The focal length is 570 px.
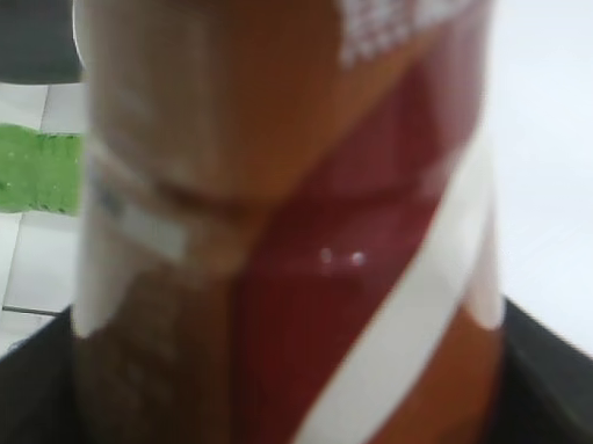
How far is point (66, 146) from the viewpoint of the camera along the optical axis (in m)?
0.36

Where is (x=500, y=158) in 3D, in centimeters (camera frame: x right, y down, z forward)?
(19.0, -6.0, 52.8)

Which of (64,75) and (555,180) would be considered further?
(555,180)

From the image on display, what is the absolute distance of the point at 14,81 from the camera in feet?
1.21

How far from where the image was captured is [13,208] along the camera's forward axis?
38.2cm

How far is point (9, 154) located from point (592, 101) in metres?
0.49

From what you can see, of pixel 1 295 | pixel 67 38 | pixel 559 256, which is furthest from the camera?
pixel 559 256

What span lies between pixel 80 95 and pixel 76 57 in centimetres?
13.5

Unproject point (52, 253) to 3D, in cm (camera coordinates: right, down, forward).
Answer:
(-19.1, 2.4, 45.1)

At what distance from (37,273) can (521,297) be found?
1.404ft

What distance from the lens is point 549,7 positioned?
0.51 m

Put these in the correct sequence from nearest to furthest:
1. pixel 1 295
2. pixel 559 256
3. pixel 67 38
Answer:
pixel 67 38
pixel 1 295
pixel 559 256

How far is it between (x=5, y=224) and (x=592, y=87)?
51.1 centimetres

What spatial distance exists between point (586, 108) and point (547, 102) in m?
0.04

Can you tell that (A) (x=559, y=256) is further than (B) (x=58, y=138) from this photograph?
Yes

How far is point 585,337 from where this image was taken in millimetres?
554

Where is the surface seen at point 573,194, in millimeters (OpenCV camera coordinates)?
(258, -26, 534)

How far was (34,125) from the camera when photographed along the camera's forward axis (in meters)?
0.44

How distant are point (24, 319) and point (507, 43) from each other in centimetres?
46.7

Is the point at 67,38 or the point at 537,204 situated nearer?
the point at 67,38

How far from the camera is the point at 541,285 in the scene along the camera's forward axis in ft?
1.81

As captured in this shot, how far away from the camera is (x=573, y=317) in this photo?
555mm

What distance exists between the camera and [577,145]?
52.7 centimetres
